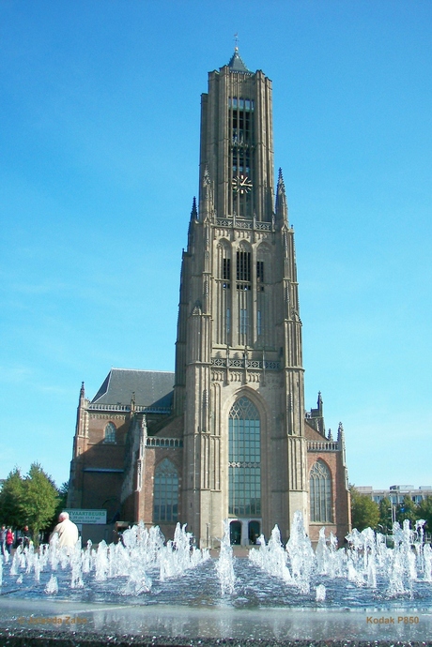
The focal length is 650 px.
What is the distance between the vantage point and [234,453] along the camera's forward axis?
52656mm

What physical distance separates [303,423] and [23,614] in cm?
4275

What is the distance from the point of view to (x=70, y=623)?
1048 centimetres

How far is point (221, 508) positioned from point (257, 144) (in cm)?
3434

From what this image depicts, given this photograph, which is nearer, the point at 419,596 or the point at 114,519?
the point at 419,596

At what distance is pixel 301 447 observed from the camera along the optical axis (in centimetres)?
5178

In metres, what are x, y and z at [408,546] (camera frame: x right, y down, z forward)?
(8.38, 9.74, 28.20)

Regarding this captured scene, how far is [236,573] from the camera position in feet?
86.4

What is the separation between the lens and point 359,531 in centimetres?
7962

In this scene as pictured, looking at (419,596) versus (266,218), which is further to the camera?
(266,218)

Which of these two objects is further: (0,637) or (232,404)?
(232,404)

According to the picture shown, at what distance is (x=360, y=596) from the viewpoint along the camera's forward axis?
1683 cm

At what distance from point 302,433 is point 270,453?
306 cm

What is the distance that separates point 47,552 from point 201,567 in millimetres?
9468

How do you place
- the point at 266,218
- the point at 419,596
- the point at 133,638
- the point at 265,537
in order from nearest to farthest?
the point at 133,638 < the point at 419,596 < the point at 265,537 < the point at 266,218

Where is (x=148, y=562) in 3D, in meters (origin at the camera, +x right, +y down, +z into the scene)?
(-3.58, 12.74, 34.44)

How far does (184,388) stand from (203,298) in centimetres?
914

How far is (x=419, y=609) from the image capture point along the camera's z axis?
45.6 ft

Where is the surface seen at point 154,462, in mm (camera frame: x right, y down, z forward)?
(-4900, 11110, 51469)

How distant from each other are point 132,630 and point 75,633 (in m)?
1.11

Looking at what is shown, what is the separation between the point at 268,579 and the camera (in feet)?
77.0

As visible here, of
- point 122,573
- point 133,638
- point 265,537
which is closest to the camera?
point 133,638

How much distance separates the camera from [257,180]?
202 ft
